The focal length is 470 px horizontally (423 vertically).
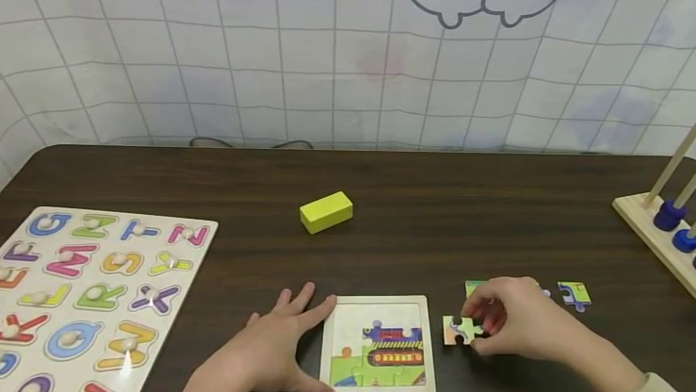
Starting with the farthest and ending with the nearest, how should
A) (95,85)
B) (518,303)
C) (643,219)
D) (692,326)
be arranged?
1. (95,85)
2. (643,219)
3. (692,326)
4. (518,303)

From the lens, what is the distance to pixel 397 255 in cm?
58.9

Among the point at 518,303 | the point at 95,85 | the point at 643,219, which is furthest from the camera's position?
the point at 95,85

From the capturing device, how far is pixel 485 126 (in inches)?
27.61

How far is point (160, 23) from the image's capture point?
23.34 inches

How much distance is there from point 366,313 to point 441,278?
0.10m

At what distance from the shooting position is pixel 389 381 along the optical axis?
471mm

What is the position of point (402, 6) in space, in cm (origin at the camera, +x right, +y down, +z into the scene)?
(6.6, -25.8, 54.6)

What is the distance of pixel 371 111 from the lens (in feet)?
2.27

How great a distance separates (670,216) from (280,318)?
502 mm

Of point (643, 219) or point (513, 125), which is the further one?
point (513, 125)

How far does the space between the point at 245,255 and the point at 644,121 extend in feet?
1.99

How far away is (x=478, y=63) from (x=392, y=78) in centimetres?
12.1

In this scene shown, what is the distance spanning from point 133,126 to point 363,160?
353mm

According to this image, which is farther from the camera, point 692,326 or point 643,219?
point 643,219

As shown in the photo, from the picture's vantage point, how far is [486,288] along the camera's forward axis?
456mm

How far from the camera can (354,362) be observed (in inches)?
19.14

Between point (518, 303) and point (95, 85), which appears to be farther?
point (95, 85)

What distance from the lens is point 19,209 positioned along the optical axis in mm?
632

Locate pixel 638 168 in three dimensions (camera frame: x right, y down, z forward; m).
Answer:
(0.457, -0.047, 0.695)

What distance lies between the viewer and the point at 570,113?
0.67m

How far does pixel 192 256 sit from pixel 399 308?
9.76 inches

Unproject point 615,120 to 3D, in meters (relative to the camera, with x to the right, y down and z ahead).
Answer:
(0.406, -0.125, 0.666)
